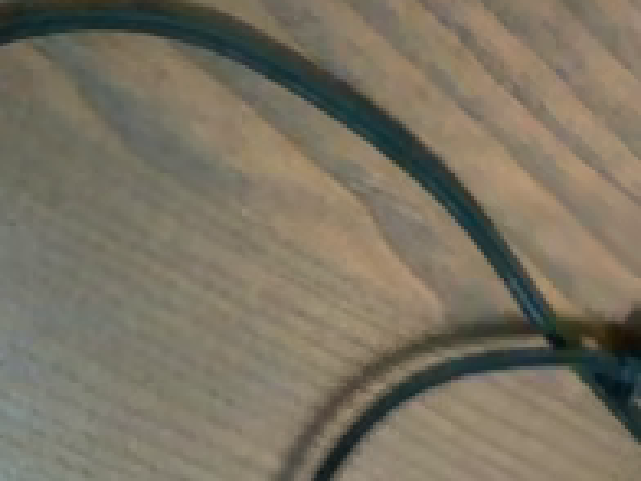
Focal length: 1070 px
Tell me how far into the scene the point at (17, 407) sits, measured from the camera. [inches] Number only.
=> 7.9
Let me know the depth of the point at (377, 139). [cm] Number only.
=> 21.8
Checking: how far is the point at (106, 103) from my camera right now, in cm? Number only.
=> 19.2
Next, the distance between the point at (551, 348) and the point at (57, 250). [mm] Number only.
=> 117
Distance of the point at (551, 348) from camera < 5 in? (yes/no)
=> no
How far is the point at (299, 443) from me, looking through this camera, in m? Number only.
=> 0.230
